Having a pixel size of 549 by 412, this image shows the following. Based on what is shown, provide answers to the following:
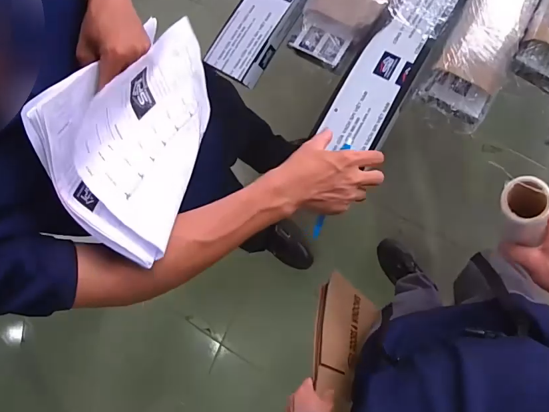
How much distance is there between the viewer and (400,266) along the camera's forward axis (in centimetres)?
141.2

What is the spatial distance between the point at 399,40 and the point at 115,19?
0.44 m

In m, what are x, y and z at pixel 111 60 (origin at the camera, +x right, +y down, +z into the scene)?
(-0.183, -0.142, 0.393)

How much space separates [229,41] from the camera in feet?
2.31

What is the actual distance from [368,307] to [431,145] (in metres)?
0.73

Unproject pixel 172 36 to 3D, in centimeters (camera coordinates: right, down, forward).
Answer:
(-14.7, -21.3, 50.0)

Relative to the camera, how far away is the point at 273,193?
497 mm

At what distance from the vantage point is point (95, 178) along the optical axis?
1.292 feet

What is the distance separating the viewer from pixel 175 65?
51.1cm

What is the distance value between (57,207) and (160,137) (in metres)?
0.16

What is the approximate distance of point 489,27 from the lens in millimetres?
514

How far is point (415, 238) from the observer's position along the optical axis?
1.45 metres

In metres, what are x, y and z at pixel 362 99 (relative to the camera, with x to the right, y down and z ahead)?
(0.136, -0.166, 0.615)

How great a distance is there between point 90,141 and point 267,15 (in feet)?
1.42

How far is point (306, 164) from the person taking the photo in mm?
505

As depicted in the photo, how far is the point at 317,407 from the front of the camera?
2.108ft
